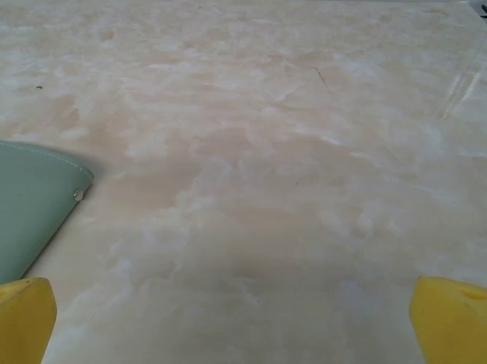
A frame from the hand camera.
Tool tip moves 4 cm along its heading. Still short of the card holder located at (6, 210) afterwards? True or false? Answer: True
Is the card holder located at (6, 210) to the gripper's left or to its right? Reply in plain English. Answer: Pretty sure it's left.
